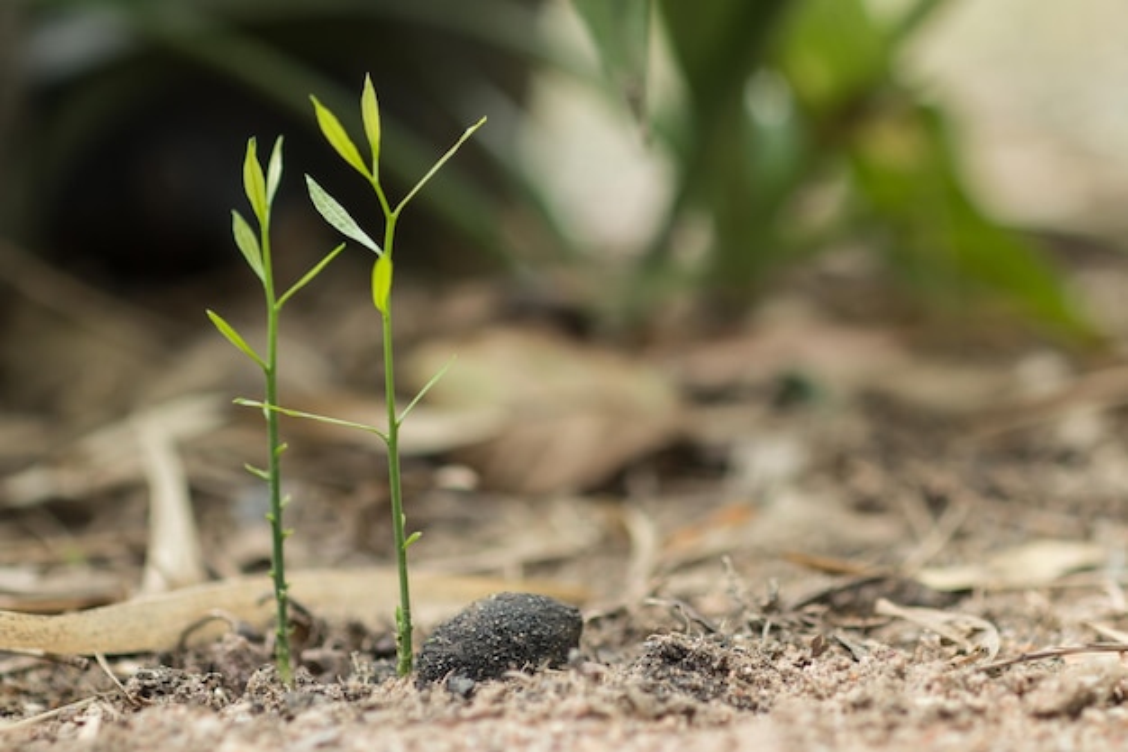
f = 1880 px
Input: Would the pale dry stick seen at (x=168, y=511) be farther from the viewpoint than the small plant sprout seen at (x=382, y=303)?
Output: Yes
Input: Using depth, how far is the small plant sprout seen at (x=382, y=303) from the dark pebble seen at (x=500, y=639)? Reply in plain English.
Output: Straight line: 7.6 centimeters.
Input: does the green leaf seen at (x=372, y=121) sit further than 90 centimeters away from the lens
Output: No
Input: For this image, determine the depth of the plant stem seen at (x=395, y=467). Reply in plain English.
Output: 38.3 centimeters, roughly.
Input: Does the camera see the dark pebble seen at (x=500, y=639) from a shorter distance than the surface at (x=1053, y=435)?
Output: Yes
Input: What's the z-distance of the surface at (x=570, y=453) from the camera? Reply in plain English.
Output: 64.3 centimeters from the camera.
